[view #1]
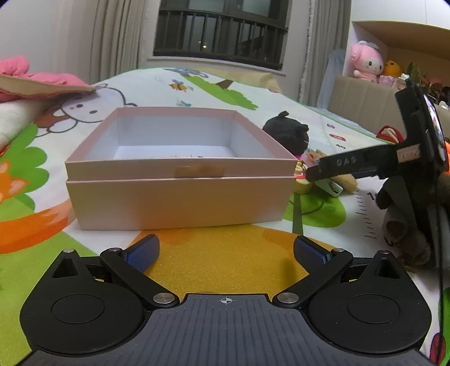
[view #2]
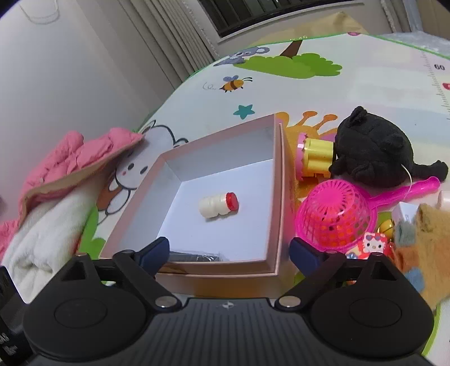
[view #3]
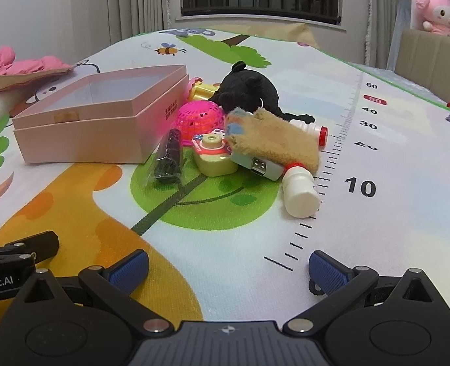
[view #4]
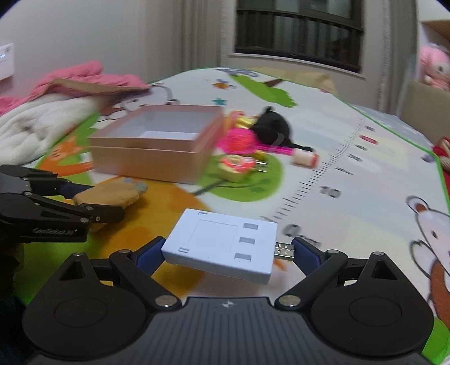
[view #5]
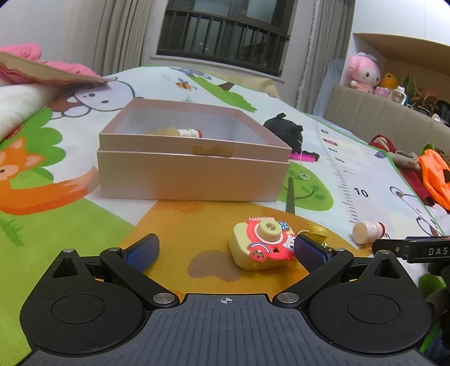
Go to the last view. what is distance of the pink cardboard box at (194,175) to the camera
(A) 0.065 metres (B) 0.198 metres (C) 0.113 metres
B
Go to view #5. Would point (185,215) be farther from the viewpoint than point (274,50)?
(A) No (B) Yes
A
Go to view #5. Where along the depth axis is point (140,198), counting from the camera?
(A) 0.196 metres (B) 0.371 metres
A
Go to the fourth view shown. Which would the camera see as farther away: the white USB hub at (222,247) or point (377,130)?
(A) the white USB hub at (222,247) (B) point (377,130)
B
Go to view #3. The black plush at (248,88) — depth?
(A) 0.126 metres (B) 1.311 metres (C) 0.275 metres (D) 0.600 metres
C
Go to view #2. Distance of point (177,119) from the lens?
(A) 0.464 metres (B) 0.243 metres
A
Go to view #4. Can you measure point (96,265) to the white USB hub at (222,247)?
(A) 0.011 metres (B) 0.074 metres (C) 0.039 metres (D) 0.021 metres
B
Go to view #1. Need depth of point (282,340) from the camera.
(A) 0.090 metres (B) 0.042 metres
B
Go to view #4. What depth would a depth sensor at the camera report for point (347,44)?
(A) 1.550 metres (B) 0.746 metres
A
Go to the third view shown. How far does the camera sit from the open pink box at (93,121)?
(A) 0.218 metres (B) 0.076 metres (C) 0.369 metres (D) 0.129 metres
A
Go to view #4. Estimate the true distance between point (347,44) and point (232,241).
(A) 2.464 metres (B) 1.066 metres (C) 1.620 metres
A
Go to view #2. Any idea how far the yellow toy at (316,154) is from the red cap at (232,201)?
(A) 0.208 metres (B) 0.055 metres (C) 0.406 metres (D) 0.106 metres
D
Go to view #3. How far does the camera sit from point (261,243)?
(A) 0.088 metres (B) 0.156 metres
B
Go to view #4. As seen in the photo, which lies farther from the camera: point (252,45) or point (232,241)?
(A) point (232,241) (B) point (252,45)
B
